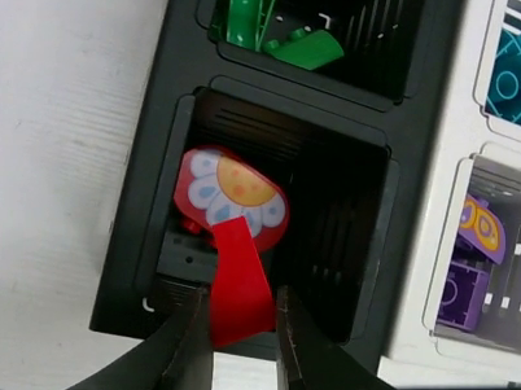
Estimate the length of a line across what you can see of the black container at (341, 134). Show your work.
Real size ≈ 10.7 cm
Edges: (146, 94), (428, 154)
Apparent size = √((428 - 146)² + (154 - 94)²) = 288 px
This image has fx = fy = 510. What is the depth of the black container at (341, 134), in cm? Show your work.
Depth = focal length · real size / apparent size = 510 · 10.7 / 288 = 18.9 cm
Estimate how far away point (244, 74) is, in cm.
17.4
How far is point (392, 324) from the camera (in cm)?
19.7
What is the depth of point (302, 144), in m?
0.217
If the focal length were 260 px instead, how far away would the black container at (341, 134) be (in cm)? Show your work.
Depth = focal length · real size / apparent size = 260 · 10.7 / 288 = 9.7 cm
